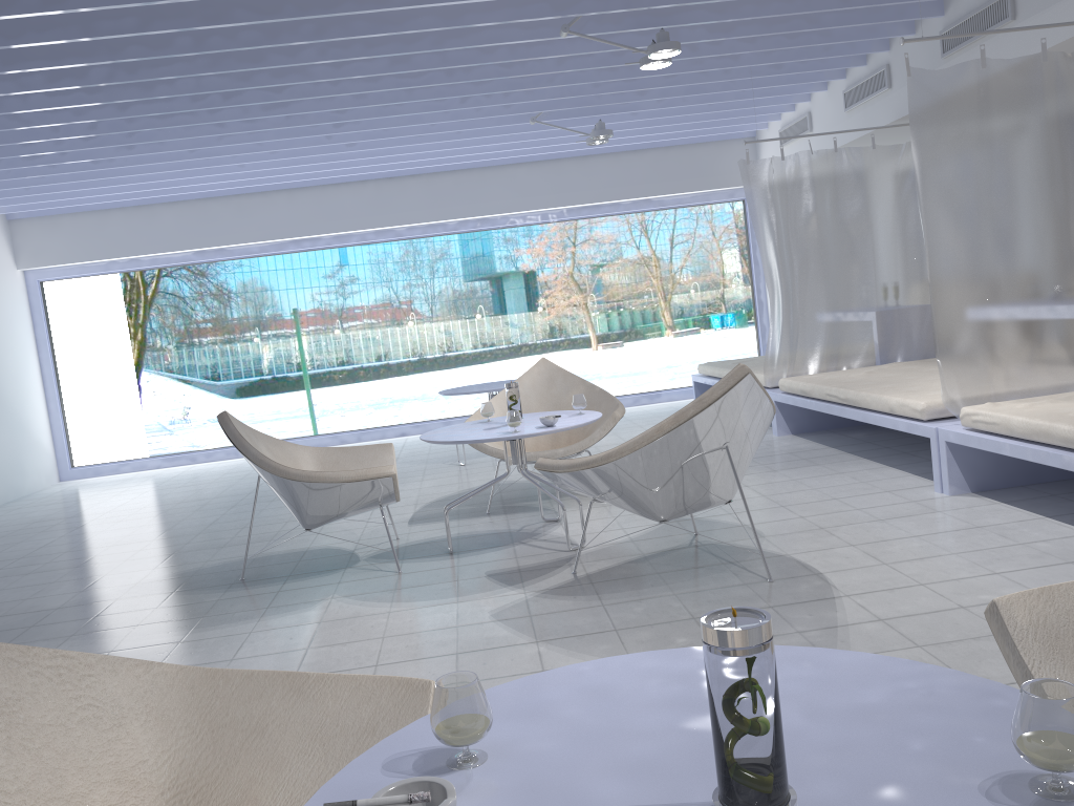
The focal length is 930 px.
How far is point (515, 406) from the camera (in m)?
4.162
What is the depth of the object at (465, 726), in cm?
100.8
